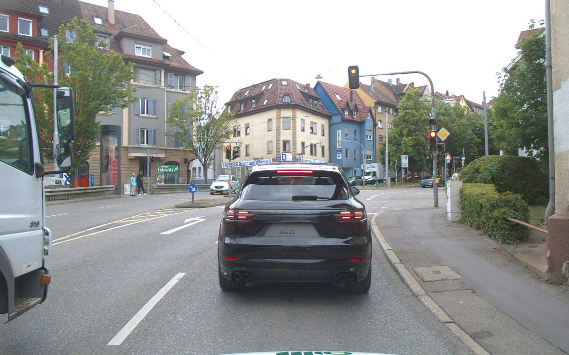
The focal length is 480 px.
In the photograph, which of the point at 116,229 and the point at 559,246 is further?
the point at 116,229

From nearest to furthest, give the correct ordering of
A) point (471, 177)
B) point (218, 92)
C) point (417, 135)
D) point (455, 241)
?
point (455, 241) → point (471, 177) → point (218, 92) → point (417, 135)

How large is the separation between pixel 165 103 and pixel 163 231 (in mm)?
45891

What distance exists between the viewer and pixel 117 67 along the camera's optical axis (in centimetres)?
2838

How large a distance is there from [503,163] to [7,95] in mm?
15216

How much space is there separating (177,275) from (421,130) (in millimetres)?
61615

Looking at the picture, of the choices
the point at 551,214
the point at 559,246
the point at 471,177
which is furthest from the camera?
the point at 471,177

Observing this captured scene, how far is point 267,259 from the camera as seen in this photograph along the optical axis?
5562 millimetres

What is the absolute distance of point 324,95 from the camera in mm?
79857

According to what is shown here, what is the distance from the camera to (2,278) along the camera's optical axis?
3.60 meters

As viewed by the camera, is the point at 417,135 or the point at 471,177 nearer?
the point at 471,177

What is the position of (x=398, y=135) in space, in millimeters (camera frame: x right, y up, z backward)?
(14920, 5017, -65122)

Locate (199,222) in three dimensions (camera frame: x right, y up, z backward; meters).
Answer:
(-2.74, -1.40, -14.72)

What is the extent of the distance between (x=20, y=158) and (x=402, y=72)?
1910 centimetres

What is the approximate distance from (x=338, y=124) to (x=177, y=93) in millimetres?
30281

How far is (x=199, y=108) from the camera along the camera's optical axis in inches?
2042

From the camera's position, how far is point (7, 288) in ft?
12.5

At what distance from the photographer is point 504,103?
675 inches

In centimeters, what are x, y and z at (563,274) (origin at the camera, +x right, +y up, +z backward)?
(356, -124, -621)

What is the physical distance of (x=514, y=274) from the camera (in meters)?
6.71

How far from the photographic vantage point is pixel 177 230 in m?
12.7

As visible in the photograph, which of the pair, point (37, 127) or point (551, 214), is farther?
point (551, 214)

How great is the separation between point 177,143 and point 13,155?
4832 cm
